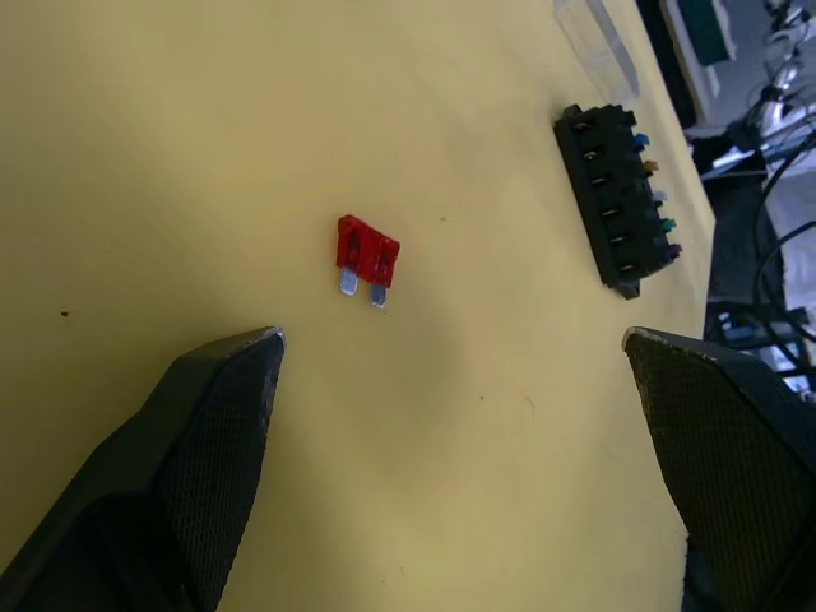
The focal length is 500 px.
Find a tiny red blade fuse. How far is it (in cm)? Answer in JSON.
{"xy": [366, 251], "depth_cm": 12.3}
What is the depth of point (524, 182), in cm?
22.4
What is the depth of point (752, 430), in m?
0.063
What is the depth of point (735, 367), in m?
0.071
